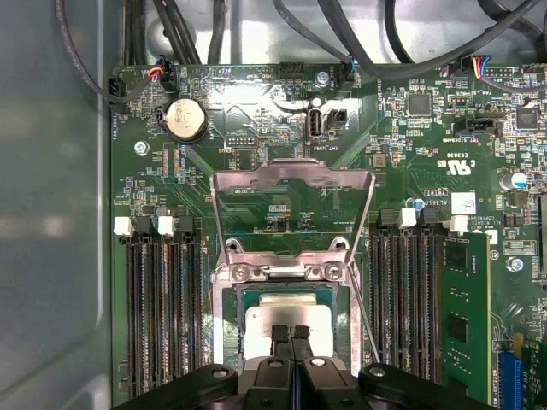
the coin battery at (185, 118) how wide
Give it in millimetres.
around 21 millimetres

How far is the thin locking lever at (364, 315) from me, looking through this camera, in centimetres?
around 17.4 centimetres

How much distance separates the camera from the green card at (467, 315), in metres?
around 0.153 metres

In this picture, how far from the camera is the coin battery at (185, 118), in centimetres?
around 17.1 centimetres

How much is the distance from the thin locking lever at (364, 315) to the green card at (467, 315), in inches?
around 1.8 inches

